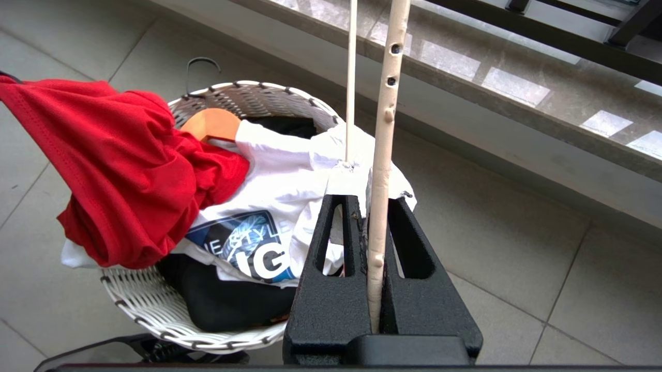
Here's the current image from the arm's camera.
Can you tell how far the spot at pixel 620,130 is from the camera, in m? 0.442 m
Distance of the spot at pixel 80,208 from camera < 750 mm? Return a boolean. True
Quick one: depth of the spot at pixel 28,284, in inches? 31.7 in
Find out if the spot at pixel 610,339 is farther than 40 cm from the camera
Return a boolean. True
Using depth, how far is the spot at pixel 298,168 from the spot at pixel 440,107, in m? 0.320 m
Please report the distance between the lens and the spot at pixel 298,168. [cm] 41.7 cm
